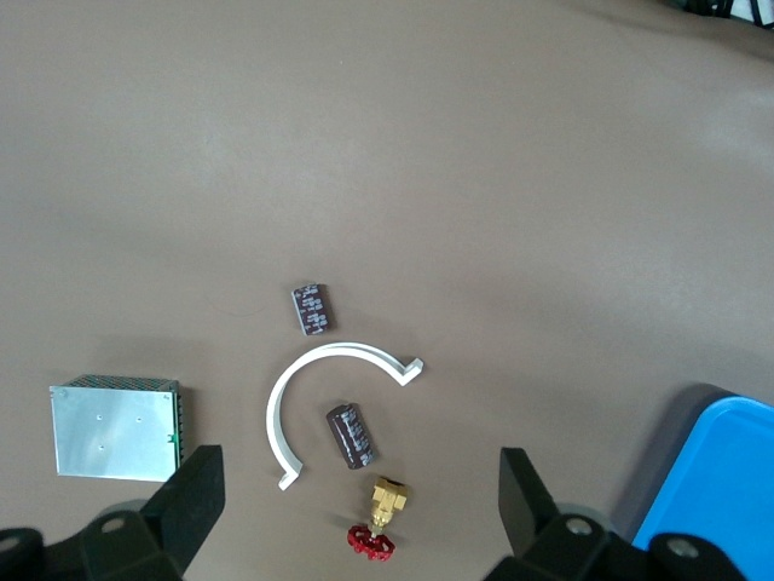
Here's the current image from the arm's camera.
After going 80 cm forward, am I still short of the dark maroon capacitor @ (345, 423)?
No.
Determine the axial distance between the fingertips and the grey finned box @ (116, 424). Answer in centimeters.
30.6 cm.
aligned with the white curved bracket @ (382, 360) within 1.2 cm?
No.
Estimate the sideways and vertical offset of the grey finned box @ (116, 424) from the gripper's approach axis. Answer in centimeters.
27.2 cm left, then 9.7 cm down.
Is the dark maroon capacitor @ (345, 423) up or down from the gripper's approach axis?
Down.
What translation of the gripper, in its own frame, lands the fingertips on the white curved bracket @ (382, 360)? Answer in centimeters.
0.2 cm right, then 2.9 cm down, then 30.3 cm forward.
